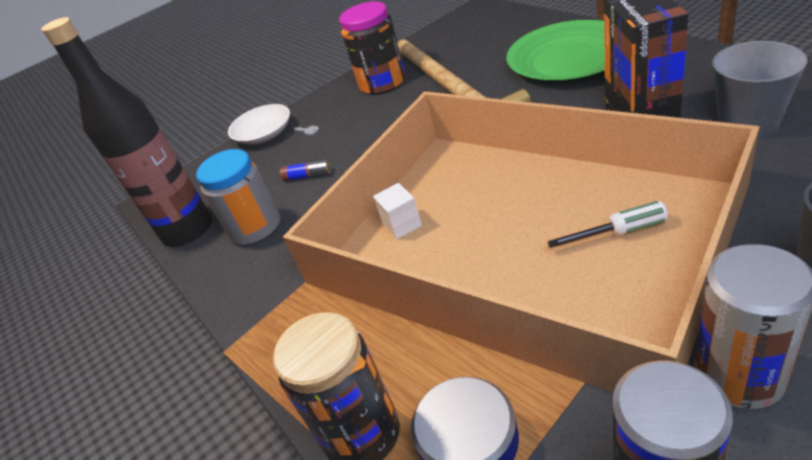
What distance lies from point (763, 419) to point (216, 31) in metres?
3.920

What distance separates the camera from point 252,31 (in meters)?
3.638

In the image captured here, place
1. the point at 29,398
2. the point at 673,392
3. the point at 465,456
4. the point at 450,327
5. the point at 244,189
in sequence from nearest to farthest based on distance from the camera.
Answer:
1. the point at 673,392
2. the point at 465,456
3. the point at 450,327
4. the point at 244,189
5. the point at 29,398

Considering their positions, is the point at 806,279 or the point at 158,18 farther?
the point at 158,18

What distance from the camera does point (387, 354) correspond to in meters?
0.585

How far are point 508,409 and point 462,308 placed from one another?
102 millimetres

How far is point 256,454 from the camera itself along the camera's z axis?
56.26 inches

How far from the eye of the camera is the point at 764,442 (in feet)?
1.451

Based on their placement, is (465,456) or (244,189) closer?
(465,456)

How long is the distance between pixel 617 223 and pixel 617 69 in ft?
0.686

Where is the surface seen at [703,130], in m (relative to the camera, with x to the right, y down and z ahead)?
(0.311, -0.104, 0.619)

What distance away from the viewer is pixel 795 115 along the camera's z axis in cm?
70.6

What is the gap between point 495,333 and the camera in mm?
537

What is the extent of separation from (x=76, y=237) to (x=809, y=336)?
2.485 m

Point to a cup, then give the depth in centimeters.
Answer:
(756, 95), 64.6 centimeters

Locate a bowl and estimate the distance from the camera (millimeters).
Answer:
(259,125), 1001 millimeters

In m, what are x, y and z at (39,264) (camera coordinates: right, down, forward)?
(-1.402, 0.134, 2.268)

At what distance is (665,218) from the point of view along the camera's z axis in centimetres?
60.9

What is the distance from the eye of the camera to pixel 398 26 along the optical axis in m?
3.157
